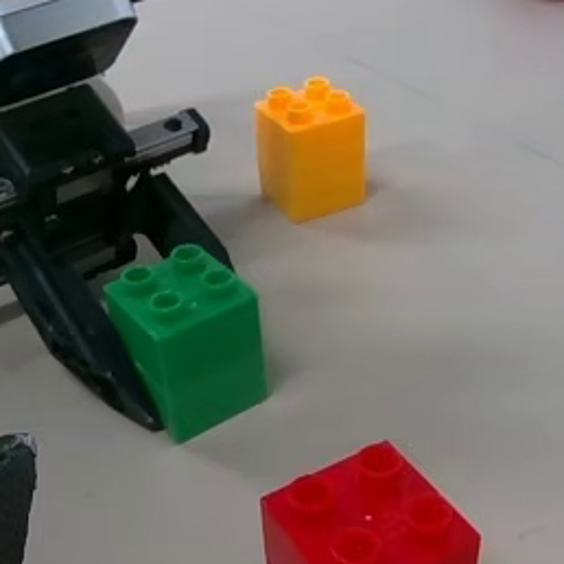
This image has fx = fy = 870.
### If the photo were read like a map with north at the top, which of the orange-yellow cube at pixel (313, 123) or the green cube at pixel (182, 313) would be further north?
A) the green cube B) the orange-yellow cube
B)

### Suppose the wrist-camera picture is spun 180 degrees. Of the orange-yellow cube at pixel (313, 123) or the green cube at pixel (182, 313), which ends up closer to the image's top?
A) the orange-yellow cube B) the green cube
B)

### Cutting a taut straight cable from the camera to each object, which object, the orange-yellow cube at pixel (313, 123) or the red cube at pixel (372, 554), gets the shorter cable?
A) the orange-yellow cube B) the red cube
B)

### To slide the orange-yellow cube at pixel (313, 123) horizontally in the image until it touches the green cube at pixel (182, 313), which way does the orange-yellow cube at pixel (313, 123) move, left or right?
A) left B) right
A)

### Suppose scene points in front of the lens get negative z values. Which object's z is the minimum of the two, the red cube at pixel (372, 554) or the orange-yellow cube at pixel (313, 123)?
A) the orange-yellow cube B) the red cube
A)

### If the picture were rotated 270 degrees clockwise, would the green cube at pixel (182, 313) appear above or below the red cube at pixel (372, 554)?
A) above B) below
B)

